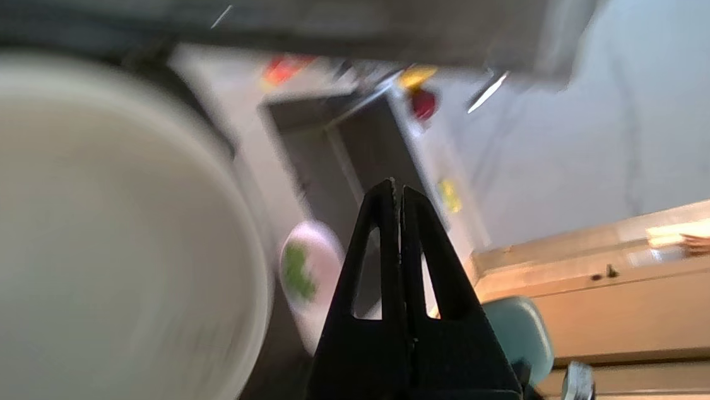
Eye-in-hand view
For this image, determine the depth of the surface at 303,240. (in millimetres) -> roughly 627 mm
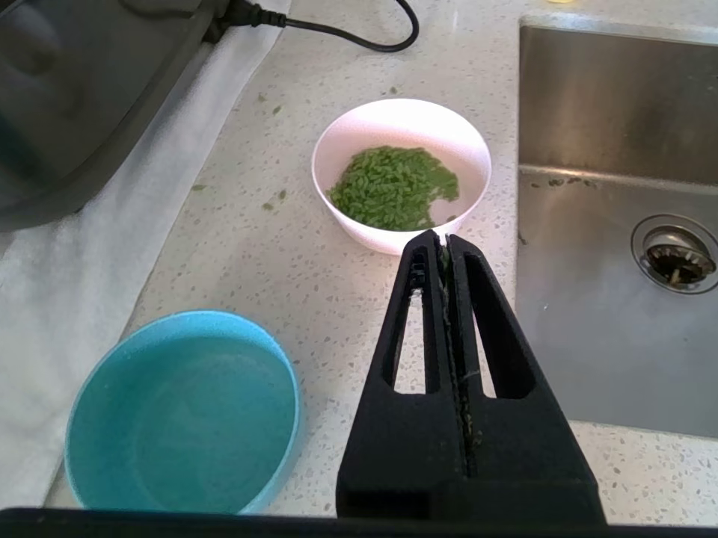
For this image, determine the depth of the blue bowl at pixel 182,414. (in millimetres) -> roughly 279 mm
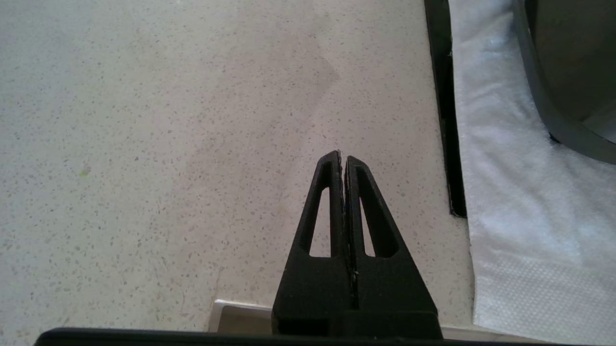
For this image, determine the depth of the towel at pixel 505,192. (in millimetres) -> roughly 324 mm
